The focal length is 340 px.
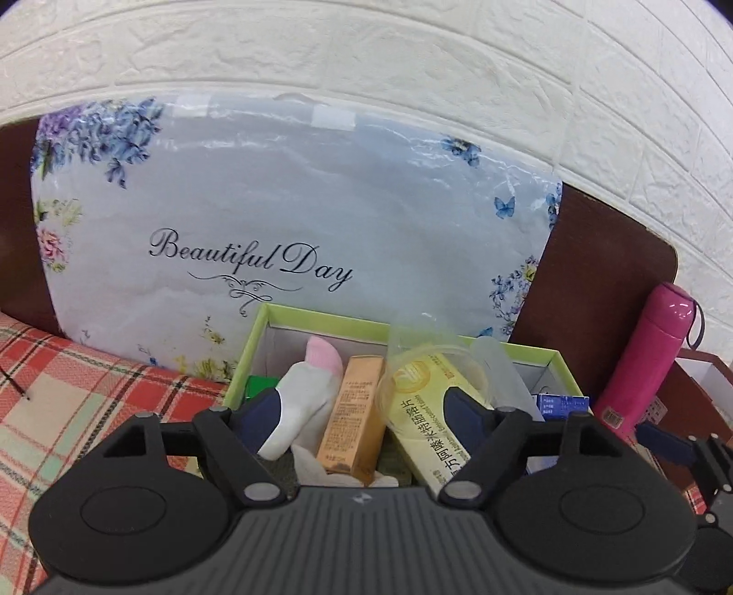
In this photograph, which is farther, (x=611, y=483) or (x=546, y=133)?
(x=546, y=133)

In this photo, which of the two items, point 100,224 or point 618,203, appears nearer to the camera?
point 100,224

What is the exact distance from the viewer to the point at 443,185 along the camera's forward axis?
23.0cm

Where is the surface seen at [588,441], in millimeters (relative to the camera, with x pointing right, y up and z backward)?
(66, -38, -77)

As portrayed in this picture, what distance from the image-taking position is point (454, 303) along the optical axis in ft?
0.912

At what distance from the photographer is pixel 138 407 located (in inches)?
9.81

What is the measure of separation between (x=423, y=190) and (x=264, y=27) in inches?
7.08

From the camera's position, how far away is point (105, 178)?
0.210 metres

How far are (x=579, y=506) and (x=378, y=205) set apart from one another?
8.76 inches

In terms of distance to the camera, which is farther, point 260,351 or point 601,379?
point 601,379

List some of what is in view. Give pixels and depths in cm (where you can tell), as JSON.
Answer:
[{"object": "plaid-covered bed", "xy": [83, 394], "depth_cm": 23.7}, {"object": "white-and-pink sock", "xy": [307, 394], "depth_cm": 19.6}, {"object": "packaged pillow", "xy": [284, 220], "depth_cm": 24.1}, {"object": "orange carton", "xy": [353, 417], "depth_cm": 18.9}, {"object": "loose clear plastic wrap", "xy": [412, 348]}, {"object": "yellow medicine box", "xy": [435, 412]}]

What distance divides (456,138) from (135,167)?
0.249 m

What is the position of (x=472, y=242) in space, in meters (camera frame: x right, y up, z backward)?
(0.086, 0.052, -0.252)

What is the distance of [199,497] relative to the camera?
0.054 meters

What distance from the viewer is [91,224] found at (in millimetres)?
228

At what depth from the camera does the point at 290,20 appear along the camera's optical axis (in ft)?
0.597

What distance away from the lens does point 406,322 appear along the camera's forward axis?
0.284m

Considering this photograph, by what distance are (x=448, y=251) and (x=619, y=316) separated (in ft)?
0.725
